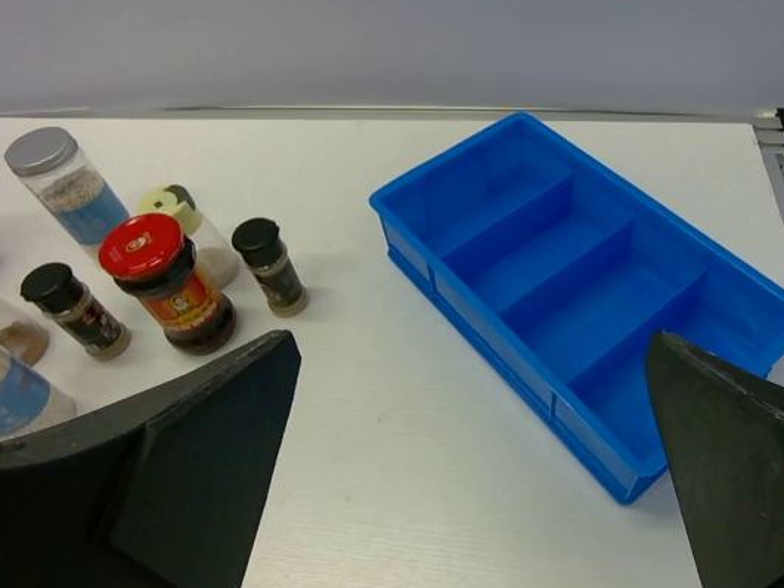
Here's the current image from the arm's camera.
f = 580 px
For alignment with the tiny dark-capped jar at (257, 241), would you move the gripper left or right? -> left
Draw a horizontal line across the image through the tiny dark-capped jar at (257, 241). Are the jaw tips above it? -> no
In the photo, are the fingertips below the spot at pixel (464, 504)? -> no
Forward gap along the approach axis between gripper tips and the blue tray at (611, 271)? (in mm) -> 287 mm
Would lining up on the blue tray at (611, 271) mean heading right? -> yes
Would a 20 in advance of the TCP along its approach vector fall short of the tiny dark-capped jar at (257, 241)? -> no
